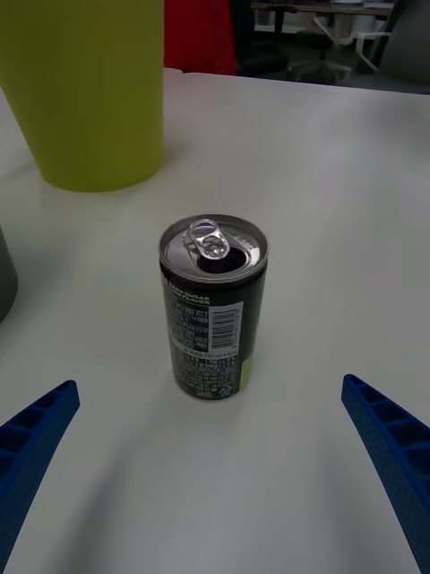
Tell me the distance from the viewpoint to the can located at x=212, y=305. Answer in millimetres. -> 161 mm
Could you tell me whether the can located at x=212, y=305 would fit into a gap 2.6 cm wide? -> No
